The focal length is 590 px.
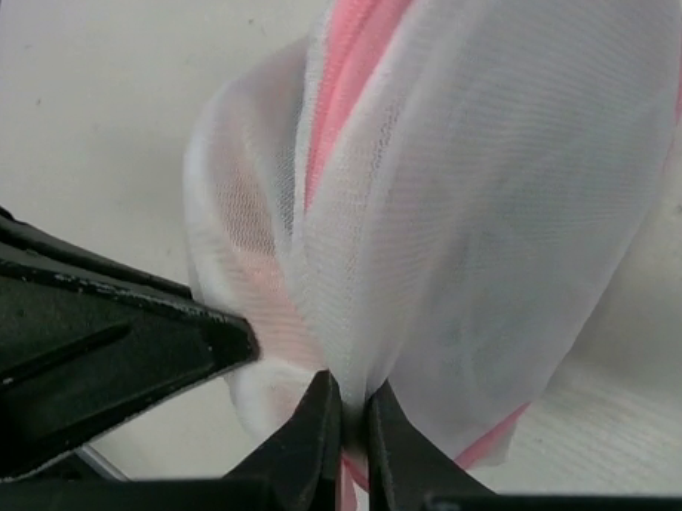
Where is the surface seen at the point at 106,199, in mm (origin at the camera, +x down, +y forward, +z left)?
(-40, 430, 169)

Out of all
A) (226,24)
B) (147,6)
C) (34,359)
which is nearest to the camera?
(34,359)

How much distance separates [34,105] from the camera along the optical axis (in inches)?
18.87

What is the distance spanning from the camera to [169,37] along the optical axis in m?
0.40

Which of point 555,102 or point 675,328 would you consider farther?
point 675,328

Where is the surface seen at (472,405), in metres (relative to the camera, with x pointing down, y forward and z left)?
(0.040, 0.153, -0.035)

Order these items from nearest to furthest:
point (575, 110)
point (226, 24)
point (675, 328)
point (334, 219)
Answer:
point (334, 219)
point (575, 110)
point (675, 328)
point (226, 24)

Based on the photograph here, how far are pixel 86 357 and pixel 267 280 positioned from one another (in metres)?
0.05

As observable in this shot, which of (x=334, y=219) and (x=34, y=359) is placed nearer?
(x=334, y=219)

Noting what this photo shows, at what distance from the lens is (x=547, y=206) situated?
0.462 ft

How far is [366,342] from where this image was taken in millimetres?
115

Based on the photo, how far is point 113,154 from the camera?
0.43m

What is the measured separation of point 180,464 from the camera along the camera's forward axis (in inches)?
15.21

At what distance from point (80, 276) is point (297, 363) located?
6.2cm

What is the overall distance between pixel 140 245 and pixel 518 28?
1.131ft

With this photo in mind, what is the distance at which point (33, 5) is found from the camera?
18.93 inches

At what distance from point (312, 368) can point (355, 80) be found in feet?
0.26

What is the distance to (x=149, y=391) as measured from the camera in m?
0.16

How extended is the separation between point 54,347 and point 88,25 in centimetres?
36.3

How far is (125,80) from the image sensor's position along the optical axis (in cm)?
41.9

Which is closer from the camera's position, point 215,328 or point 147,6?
point 215,328

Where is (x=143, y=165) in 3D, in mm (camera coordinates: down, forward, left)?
(-61, 409, 135)

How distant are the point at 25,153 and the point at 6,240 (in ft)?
1.20
